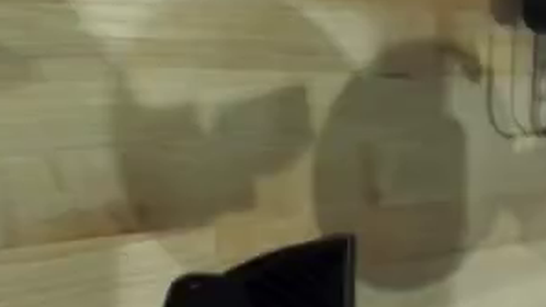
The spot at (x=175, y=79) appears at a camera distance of 387 mm.
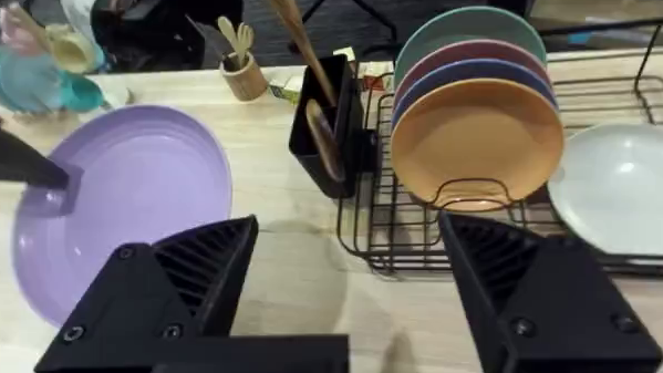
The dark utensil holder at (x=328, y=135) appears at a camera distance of 302 mm.
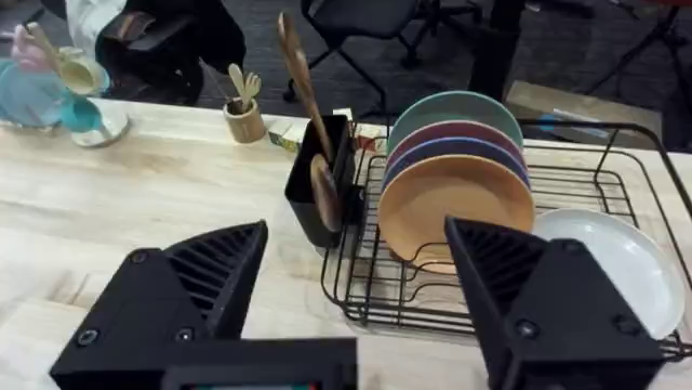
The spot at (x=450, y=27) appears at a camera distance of 2604 mm.
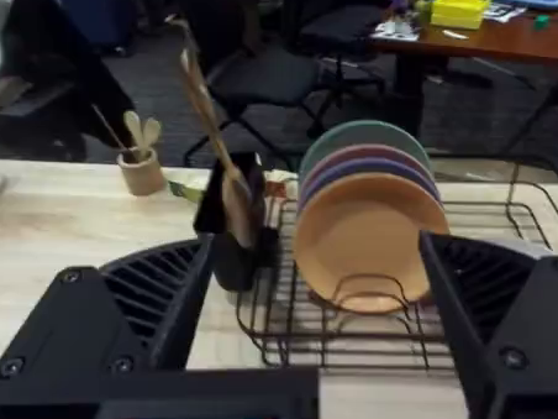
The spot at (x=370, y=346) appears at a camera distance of 512 mm.
